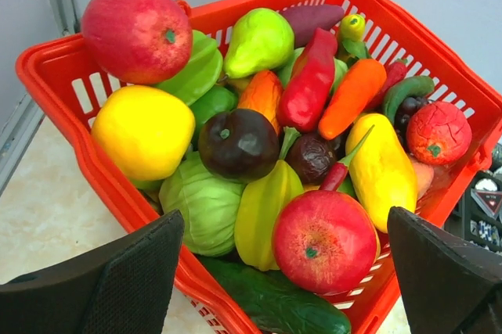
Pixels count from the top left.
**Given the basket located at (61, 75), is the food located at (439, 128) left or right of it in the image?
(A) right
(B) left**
A

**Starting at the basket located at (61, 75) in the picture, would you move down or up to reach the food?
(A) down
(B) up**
A

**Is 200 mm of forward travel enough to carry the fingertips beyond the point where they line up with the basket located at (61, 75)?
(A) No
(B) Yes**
B

